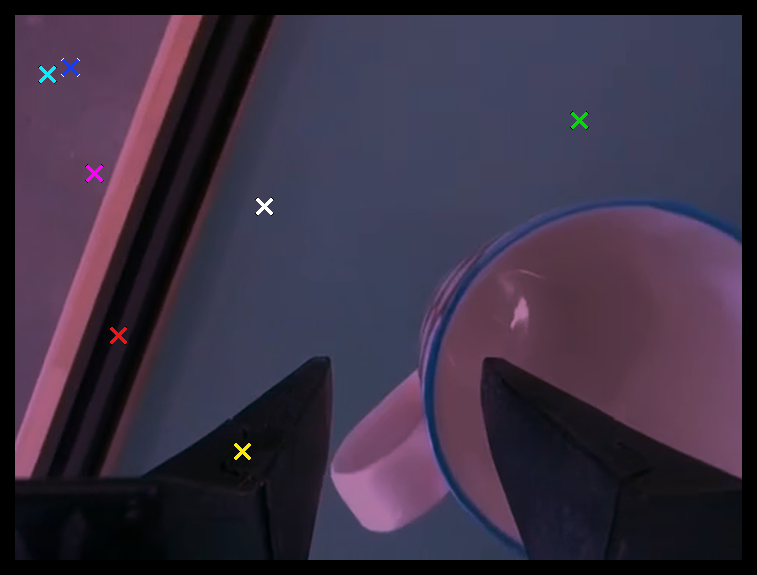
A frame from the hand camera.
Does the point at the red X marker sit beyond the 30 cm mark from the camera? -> nope
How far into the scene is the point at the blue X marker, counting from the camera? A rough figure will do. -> 98 cm
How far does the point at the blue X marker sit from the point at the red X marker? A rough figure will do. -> 105 cm
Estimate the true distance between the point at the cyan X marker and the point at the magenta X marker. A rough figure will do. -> 23 cm
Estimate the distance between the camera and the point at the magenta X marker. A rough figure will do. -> 99 cm
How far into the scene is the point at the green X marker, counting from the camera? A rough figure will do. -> 20 cm
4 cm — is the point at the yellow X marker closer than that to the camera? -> nope
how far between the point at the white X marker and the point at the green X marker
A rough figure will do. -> 13 cm
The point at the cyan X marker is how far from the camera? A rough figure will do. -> 99 cm
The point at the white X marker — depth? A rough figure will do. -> 21 cm
